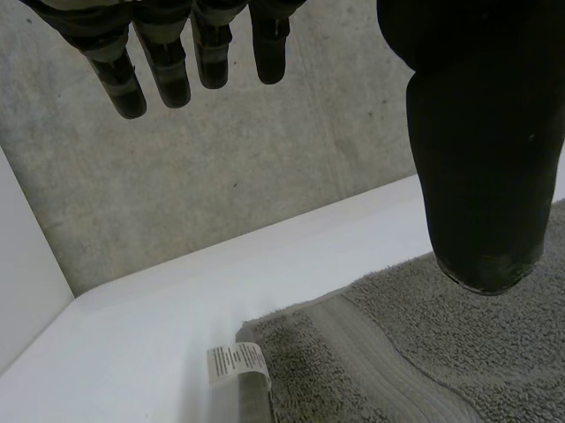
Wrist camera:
How far away from the viewer does point (334, 37) sit? [cm] No need to be exact.
Around 67 centimeters.
Please tell me the depth of point (380, 411) as seen from the camera. [cm] No need to be exact.
Close to 21 centimeters.
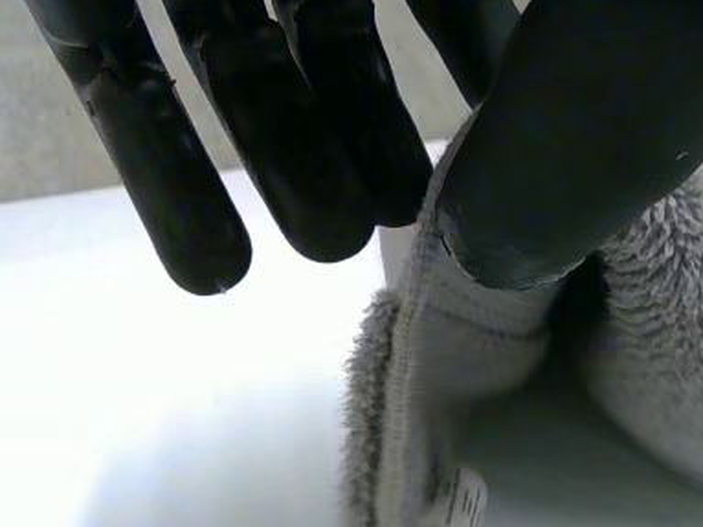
How far away from the viewer does point (48, 96) sit? [cm] No need to be exact.
Around 62 centimeters.
Please tell me the depth of point (63, 377) as seen from the camera. [cm] No need to be exact.
Close to 34 centimeters.
